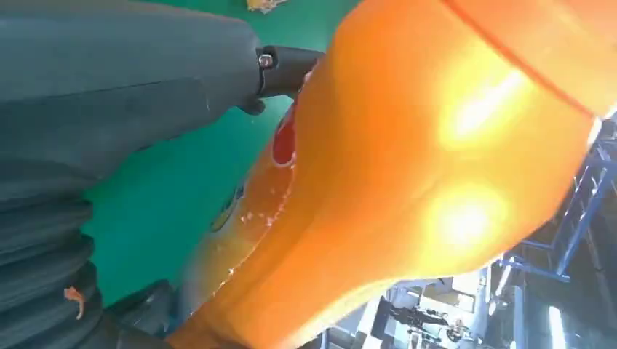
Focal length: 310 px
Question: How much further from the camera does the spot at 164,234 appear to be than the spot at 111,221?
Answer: 0.053 m

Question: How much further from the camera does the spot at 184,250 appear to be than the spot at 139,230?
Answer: 0.052 m

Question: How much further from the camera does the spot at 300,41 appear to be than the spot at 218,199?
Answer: 0.095 m

